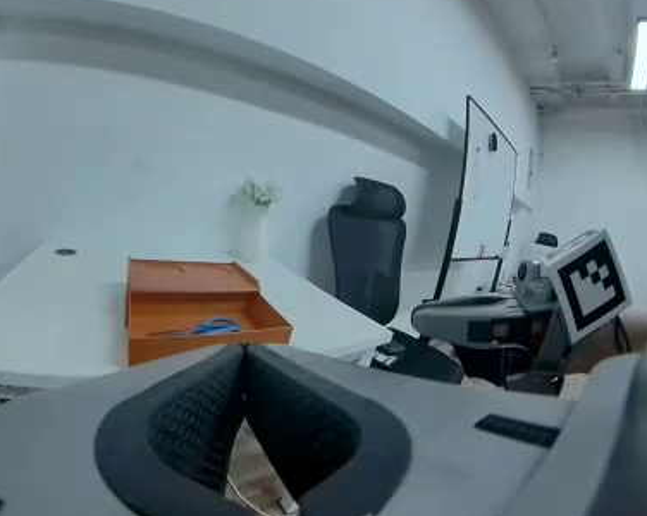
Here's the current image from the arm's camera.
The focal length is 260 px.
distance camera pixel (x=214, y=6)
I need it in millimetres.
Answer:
547 mm
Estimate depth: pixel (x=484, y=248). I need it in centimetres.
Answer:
201.7 cm
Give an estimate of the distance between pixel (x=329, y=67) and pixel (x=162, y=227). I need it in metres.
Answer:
0.910 m
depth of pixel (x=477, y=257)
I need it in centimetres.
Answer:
193.5 cm
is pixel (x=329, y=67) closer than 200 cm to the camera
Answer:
yep
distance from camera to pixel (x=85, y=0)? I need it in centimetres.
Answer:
30.3 cm
